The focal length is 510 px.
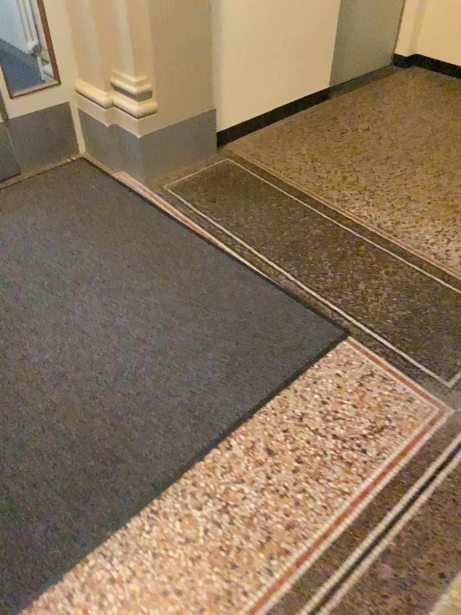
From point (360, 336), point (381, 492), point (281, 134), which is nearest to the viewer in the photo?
point (381, 492)

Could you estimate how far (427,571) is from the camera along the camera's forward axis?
135 cm

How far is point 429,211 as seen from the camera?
268 centimetres

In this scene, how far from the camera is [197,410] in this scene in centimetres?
177

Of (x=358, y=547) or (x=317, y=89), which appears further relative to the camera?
(x=317, y=89)

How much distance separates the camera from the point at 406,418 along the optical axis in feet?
5.76

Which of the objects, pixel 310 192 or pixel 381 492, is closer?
pixel 381 492

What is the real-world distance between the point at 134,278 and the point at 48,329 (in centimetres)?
43

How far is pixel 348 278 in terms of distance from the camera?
230cm

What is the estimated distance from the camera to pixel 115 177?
290cm

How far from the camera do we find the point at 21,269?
2324 millimetres

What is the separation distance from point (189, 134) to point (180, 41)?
49 cm

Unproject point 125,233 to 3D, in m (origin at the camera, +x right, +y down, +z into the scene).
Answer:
(-0.52, -0.34, 2.53)

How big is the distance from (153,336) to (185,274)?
398 mm

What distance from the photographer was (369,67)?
4.00 metres

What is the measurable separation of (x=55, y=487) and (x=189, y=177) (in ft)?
6.13

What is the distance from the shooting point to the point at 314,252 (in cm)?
244

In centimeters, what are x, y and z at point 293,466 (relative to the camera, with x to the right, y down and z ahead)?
(20, 53, 163)

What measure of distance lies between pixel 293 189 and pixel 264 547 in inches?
76.0

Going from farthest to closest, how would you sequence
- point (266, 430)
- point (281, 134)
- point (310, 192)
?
point (281, 134) > point (310, 192) > point (266, 430)

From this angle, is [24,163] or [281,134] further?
[281,134]

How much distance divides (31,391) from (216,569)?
90cm

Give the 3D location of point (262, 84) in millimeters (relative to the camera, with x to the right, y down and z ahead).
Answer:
(201, -1352, 3174)
